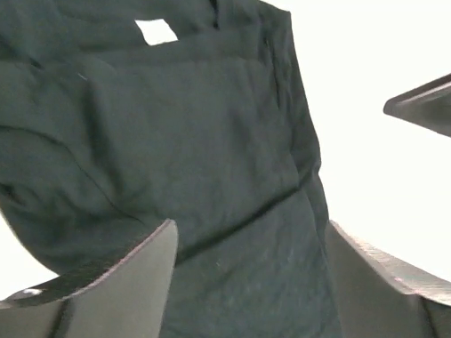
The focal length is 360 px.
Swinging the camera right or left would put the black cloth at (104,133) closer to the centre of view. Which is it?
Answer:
left
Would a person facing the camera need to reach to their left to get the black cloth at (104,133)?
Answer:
no
